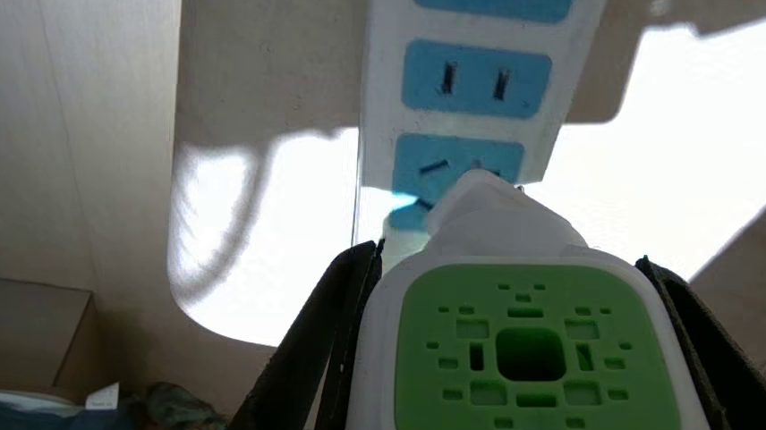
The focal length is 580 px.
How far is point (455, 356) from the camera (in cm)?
7.8
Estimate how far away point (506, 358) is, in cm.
8.4
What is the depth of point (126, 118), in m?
1.05
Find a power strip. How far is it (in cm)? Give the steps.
Position in the image: (478, 42)
Endpoints: (365, 82), (574, 91)
Size in the image = sqrt((574 - 365)^2 + (91 - 82)^2) = 209 px
True size ≈ 5.8 cm
Depth = focal length * true size / size in the image = 580 * 5.8 / 209 = 16.1 cm
